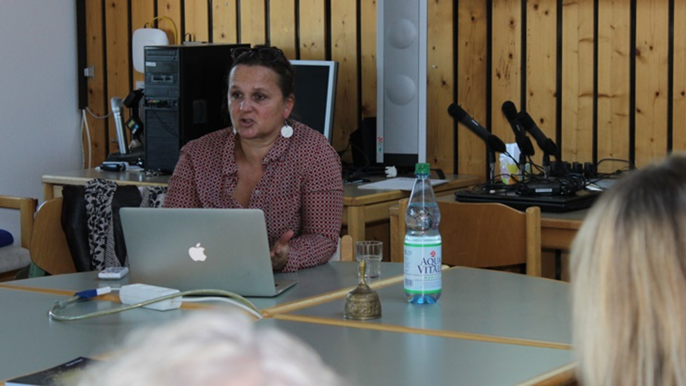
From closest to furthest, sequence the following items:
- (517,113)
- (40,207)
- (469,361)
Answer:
(469,361) < (40,207) < (517,113)

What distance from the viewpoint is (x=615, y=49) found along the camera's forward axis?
8.17 meters

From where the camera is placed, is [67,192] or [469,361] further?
[67,192]

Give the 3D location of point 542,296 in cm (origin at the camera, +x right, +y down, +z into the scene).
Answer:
(47, 25, 451)

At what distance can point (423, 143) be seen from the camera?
28.3 ft

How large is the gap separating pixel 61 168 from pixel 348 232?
13.4ft

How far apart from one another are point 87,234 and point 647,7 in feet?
9.42

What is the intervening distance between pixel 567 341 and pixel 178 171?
2636 mm

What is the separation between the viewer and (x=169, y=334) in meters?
1.07

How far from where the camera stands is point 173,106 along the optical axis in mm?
9091

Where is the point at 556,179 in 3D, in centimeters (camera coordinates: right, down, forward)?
(81, -5, 722)

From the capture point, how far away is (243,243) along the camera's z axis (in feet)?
14.2

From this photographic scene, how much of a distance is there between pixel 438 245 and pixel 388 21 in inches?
182

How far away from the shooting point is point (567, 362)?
3439mm

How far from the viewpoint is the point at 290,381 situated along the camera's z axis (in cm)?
104

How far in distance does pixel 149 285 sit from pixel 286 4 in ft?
18.3

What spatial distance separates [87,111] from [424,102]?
3454 millimetres

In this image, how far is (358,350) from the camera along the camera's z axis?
3.61 m

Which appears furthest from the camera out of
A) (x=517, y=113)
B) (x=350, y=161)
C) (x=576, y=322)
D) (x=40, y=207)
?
(x=350, y=161)

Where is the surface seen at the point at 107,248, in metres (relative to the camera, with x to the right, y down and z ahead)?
(-0.81, 0.19, 6.51)

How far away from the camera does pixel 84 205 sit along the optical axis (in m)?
6.35

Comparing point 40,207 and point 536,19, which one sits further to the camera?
point 536,19

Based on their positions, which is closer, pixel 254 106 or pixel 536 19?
pixel 254 106
